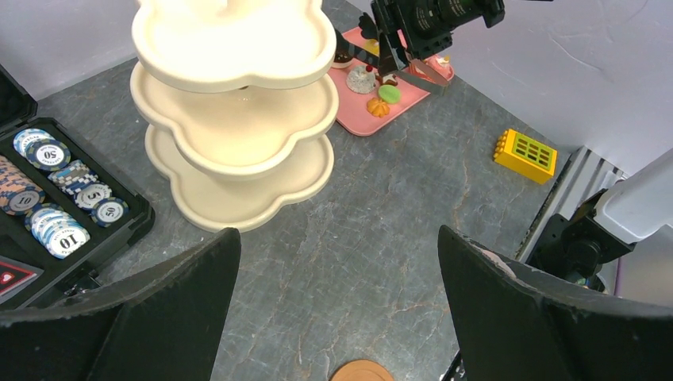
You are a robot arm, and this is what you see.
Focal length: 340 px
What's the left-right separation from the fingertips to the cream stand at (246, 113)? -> It's 11.0 cm left.
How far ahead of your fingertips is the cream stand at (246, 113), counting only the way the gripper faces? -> Around 25.2 cm to go.
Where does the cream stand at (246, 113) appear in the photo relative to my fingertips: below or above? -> The cream stand at (246, 113) appears above the fingertips in the photo.
